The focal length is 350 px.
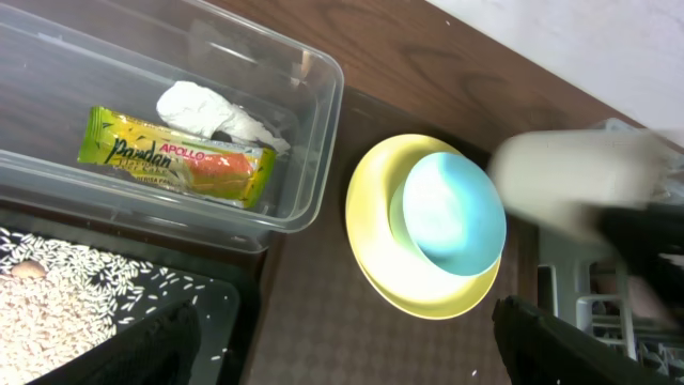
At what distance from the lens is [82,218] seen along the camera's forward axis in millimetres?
248

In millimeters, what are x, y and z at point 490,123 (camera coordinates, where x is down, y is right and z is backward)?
(-92, 189, -457)

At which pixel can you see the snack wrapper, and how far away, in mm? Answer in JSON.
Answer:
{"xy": [175, 157], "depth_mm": 268}

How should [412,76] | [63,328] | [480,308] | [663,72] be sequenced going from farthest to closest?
[663,72] > [412,76] > [480,308] > [63,328]

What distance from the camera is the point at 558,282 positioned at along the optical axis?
15.08 inches

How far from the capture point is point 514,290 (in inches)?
15.44

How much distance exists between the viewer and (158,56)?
284mm

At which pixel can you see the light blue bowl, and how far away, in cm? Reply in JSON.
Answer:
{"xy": [449, 214], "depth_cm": 37.3}

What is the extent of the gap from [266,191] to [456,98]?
0.283 m

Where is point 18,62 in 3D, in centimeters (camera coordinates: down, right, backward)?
(-9.9, -24.8, -26.0)

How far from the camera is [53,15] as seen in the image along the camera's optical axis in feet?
0.893

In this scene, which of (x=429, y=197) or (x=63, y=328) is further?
(x=429, y=197)

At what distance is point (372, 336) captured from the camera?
0.311 m

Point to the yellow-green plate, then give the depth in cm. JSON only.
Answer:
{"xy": [429, 297], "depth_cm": 34.4}

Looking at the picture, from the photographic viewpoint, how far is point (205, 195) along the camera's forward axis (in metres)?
0.273

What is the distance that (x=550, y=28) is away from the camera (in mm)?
483

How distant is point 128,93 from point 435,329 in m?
0.348

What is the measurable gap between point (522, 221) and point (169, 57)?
16.22 inches

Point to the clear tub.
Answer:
(320,139)

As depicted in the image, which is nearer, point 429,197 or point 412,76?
point 429,197

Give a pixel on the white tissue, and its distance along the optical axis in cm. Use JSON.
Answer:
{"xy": [214, 112], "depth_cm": 27.5}

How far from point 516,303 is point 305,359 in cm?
23.7
